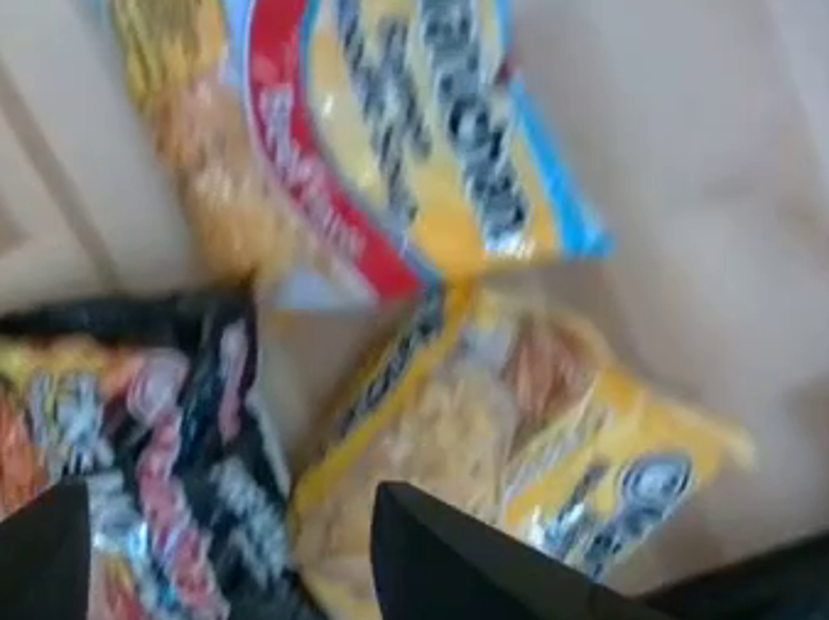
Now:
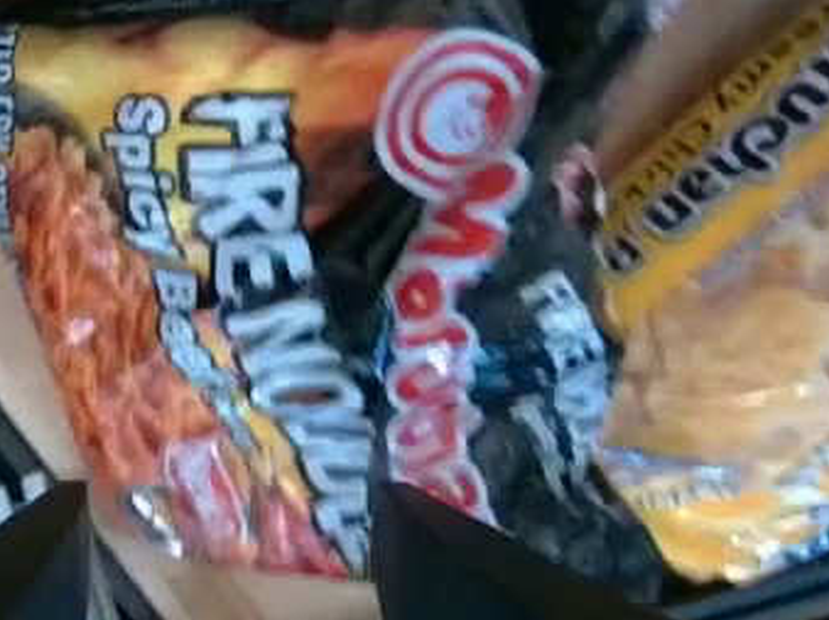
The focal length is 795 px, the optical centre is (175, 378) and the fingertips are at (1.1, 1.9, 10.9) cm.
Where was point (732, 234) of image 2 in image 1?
[366, 440]
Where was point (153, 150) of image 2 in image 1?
[44, 398]
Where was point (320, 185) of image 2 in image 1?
[108, 418]
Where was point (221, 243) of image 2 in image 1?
[72, 445]
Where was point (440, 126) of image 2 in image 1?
[151, 393]
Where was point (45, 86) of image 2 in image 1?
[2, 364]
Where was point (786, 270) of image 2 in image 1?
[385, 459]
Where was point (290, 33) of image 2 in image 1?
[104, 343]
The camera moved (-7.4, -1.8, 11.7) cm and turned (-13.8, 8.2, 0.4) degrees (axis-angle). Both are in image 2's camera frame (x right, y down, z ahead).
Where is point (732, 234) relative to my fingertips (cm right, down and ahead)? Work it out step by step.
Same point in image 1: (366, 440)
Lens distortion: small
Corrected for the turn = (366, 440) rotated by (13.8, -8.2, -0.4) degrees = (249, 247)
Parallax in x = 249 - 732 = -483 px
Pixels from centre = 249 - 175 = 74 px
Depth = (focal length × move right - pixels from centre × move ahead) / parallax = (795 × (-7.4) - 74 × 11.7) / (-483) = (-5883 - 865.8) / (-483) = -6748.8 / (-483) = 14.0 cm
Right of the camera = (x - centre x) × depth / focal length = (732 - 175) × 14.0 / 795 = 9.8 cm
Down from the camera = (y - centre y) × depth / focal length = (234 - 378) × 14.0 / 795 = -2.5 cm
Offset = (right, down, depth) - fingertips = (9.8, -2.5, 14.0) - (1.1, 1.9, 10.9) = (8.7, -4.4, 3.1) cm
Between the fingers? no
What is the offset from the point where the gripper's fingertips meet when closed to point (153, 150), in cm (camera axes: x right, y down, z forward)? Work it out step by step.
Same point in image 1: (44, 398)
Lens distortion: small
Corrected for the turn = (44, 398) rotated by (13.8, -8.2, -0.4) degrees = (-82, 202)
Parallax in x = -82 - 153 = -235 px
Pixels from centre = -82 - 175 = -257 px
Depth = (focal length × move right - pixels from centre × move ahead) / parallax = (795 × (-7.4) - (-257) × 11.7) / (-235) = (-5883 - (-3006.9)) / (-235) = -2876.1 / (-235) = 12.2 cm
Right of the camera = (x - centre x) × depth / focal length = (153 - 175) × 12.2 / 795 = -0.3 cm
Down from the camera = (y - centre y) × depth / focal length = (150 - 378) × 12.2 / 795 = -3.5 cm
Offset = (right, down, depth) - fingertips = (-0.3, -3.5, 12.2) - (1.1, 1.9, 10.9) = (-1.4, -5.4, 1.3) cm
Between the fingers? no
